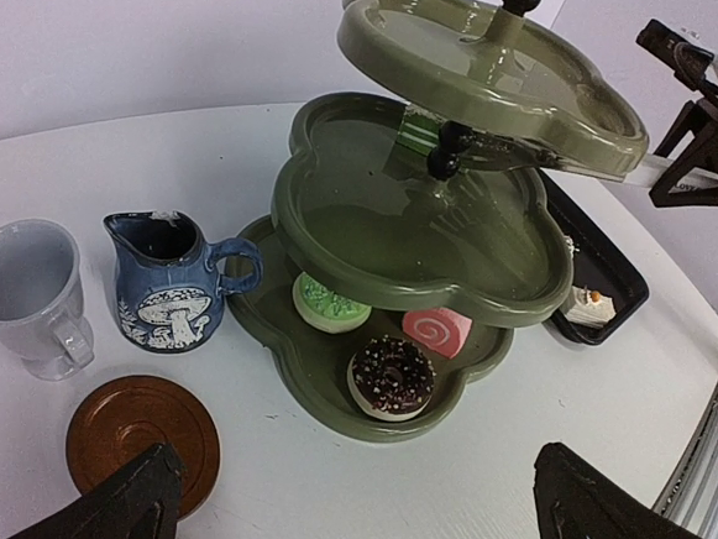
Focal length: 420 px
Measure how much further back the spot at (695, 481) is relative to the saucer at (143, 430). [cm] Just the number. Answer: 8.0
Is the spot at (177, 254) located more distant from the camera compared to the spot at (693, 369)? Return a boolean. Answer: false
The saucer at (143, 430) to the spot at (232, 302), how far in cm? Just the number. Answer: 13.2
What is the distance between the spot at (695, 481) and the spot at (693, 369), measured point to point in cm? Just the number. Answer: 20.4
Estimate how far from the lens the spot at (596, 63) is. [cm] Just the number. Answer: 73.3
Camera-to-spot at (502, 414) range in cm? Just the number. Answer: 34.9
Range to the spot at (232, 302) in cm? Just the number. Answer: 34.3
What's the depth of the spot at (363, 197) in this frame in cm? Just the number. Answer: 28.1
